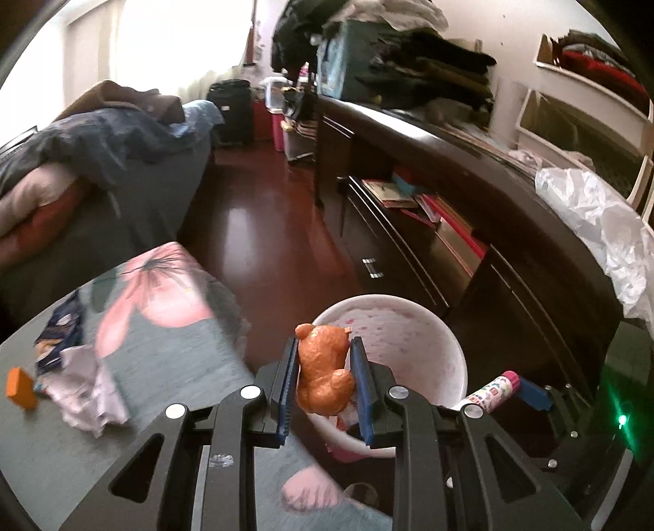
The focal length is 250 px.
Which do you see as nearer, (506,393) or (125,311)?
(506,393)

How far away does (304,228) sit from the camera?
1.255m

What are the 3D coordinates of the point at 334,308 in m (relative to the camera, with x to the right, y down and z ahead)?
(0.016, 0.036, 0.332)

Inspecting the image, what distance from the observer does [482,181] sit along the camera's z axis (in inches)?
11.40

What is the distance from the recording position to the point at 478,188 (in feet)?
0.988

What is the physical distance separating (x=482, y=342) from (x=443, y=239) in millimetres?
330

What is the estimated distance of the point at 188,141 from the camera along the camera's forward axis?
886 millimetres

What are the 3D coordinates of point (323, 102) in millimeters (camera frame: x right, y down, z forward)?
(0, -803, 920)

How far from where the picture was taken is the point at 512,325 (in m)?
0.278

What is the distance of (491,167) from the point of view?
0.887 ft

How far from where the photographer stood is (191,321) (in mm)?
210

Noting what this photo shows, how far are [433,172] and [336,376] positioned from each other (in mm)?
429

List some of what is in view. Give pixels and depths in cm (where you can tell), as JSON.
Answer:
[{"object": "floral cloth", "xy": [164, 327], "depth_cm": 20.1}, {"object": "orange block", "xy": [21, 388]}]

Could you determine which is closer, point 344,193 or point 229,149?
point 344,193

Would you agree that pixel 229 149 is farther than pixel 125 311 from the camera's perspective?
Yes

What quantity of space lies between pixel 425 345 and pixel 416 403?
0.320m

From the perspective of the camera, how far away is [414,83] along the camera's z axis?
0.379m

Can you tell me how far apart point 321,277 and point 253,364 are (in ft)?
1.471
